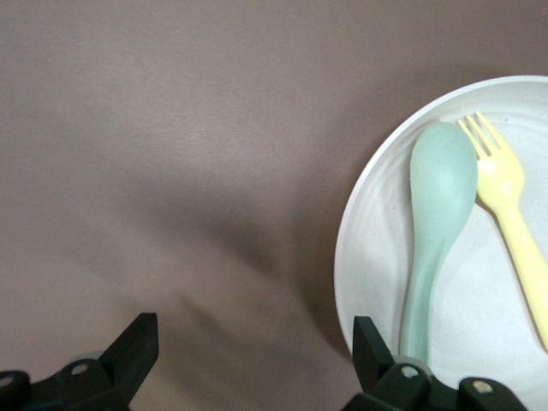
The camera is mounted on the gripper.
<question>Gripper needs to face the fork at x=514, y=206. What's the shift across and up/down (inches)?</question>
<answer>Shift it 5.8 inches to the right and 2.4 inches up.</answer>
<question>By how much, and which way, is the plate at x=376, y=258 off to the side of the gripper (inches)?</question>
<answer>For the plate at x=376, y=258: 2.7 inches to the right.</answer>
<question>How much approach distance remains between the fingertips and the plate at x=376, y=258 (inches)?</question>
<answer>I'd say 1.4 inches.</answer>
<question>Say whether I should move up or down, in my camera's view, to point at the plate at x=376, y=258.</question>
<answer>Move the hand up.</answer>
